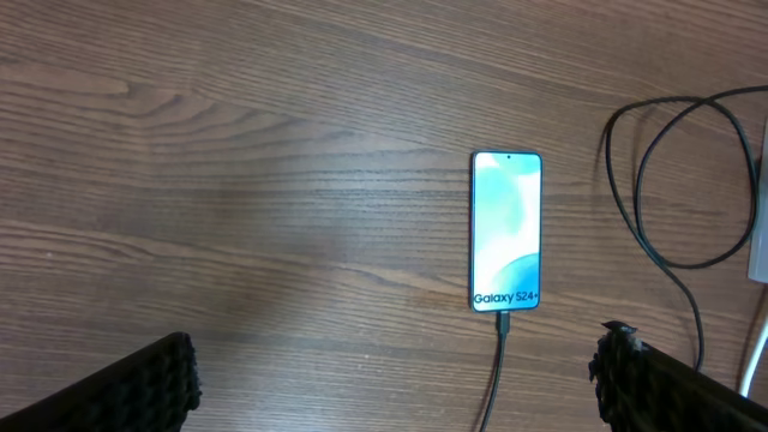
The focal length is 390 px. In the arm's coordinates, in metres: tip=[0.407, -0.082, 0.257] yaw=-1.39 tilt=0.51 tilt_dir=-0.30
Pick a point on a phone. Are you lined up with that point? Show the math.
Phone: pixel (505, 231)
Going straight down, the gripper lands at: (309, 251)
Offset right in the picture ≈ 0.190 m
Offset up in the picture ≈ 0.018 m
Picture right, in the arm's axes = (cos(yaw), sin(yaw)) = (cos(-1.39), sin(-1.39)) = (0.180, -0.984)
Picture up, in the arm's axes = (-sin(yaw), cos(yaw)) = (0.984, 0.180)
Move = offset right × picture right + offset up × picture up = 0.190 × (0.180, -0.984) + 0.018 × (0.984, 0.180) = (0.052, -0.184) m
Goal = tip + move = (0.407, -0.082) + (0.052, -0.184) = (0.459, -0.266) m
Distance to move = √(0.052² + (-0.184)²) = 0.191 m
Lined up (within 0.02 m)? 0.191 ≥ 0.02, so no
